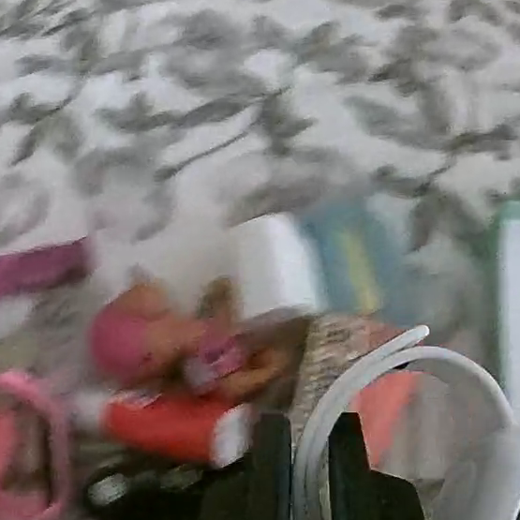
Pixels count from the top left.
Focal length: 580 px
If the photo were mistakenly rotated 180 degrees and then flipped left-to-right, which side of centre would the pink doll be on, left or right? left
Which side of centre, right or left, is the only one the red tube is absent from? right
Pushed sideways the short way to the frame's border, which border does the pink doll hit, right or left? left
